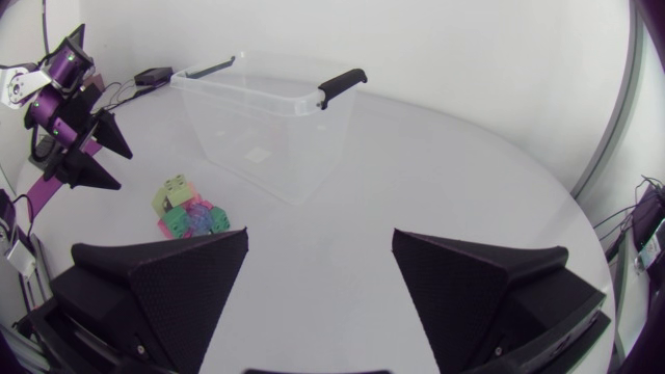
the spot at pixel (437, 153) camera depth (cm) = 48
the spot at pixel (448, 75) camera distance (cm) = 58
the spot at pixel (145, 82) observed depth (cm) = 85
